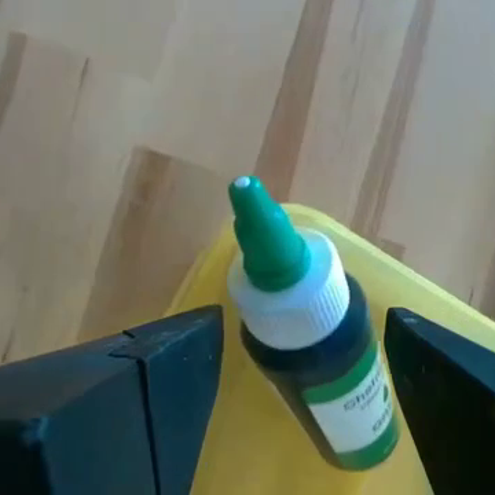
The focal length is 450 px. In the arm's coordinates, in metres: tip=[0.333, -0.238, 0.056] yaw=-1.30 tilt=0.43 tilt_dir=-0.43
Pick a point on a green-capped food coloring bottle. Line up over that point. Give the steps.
Green-capped food coloring bottle: pixel (304, 319)
Where the gripper would land: (312, 322)
Offset right in the picture ≈ -0.006 m
Offset up in the picture ≈ 0.004 m
Picture right, in the arm's axes = (cos(yaw), sin(yaw)) = (cos(-1.30), sin(-1.30)) = (0.267, -0.964)
Picture up, in the arm's axes = (-sin(yaw), cos(yaw)) = (0.964, 0.267)
Move = offset right * picture right + offset up * picture up = -0.006 * (0.267, -0.964) + 0.004 * (0.964, 0.267) = (0.002, 0.007) m
Target = tip + move = (0.333, -0.238) + (0.002, 0.007) = (0.335, -0.231) m
Length of the move = sqrt(0.002^2 + 0.007^2) = 0.007 m
Lined up before moving (within 0.02 m)? 0.007 < 0.02, so yes
